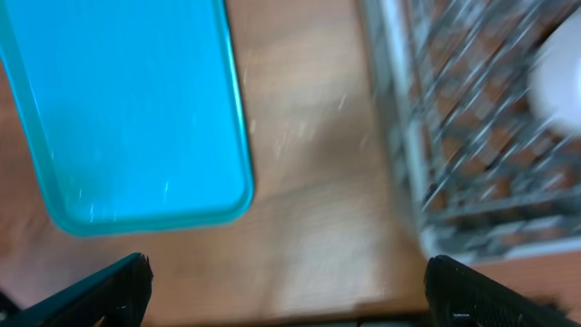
How much more must the gripper move forward for its fingers to be level with the dishwasher rack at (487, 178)? (in m)
Answer: 0.228
Need the left-right offset of the dishwasher rack wrt the fingertips. (in m) Positive means right.
Answer: +0.227
